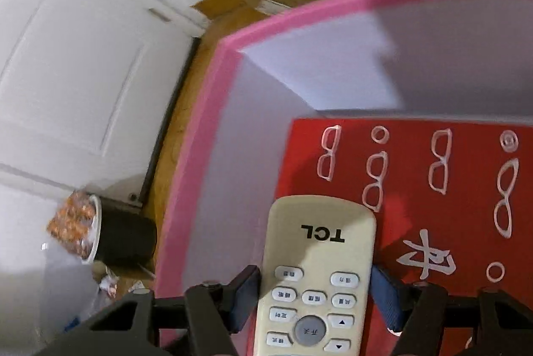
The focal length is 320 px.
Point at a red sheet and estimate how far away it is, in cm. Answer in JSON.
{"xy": [466, 228], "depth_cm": 14.4}
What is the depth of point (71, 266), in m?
0.877
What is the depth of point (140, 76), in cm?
104.1
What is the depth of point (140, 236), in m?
0.969
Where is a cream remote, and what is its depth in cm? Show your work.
Position in the image: (318, 275)
Edges: (262, 273), (368, 286)
Span in pixels = √((368 − 262)² + (286 − 273)²) = 107 px
Real span ≈ 4.6 cm
Depth = focal length × real span ÷ span in pixels = 320 × 4.6 ÷ 107 = 13.8 cm
